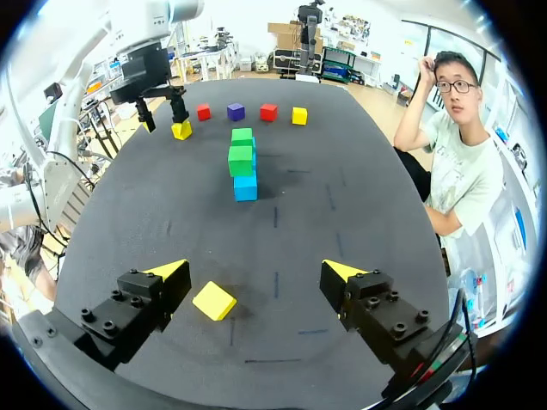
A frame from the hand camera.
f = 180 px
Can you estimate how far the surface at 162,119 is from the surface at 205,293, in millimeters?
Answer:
476 mm
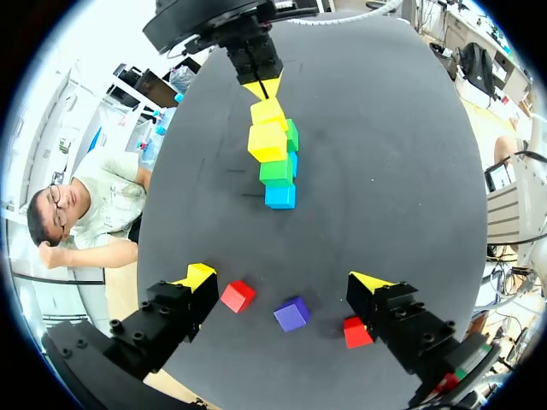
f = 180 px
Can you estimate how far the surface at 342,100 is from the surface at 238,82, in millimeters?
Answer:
237 mm
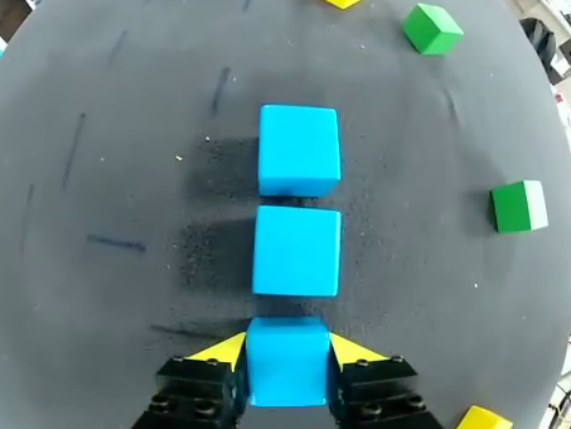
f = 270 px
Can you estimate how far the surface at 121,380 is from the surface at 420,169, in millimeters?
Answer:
198 mm
